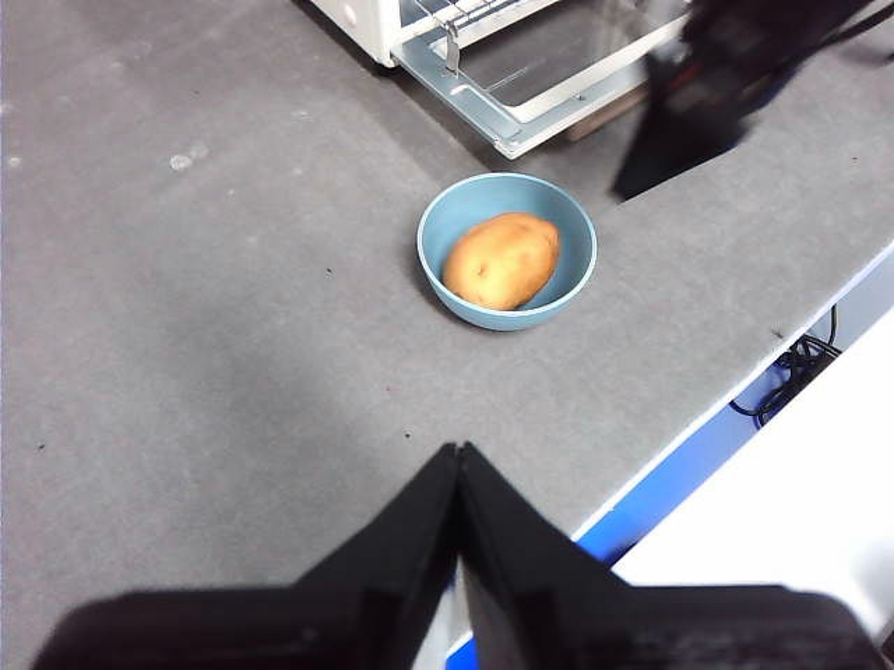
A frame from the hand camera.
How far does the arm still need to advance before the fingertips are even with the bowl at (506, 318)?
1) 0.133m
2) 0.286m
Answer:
2
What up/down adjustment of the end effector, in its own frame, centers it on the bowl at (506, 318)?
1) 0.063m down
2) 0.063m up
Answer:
1
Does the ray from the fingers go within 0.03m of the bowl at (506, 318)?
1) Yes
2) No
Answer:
2
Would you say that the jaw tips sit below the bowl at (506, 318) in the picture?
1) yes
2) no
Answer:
1
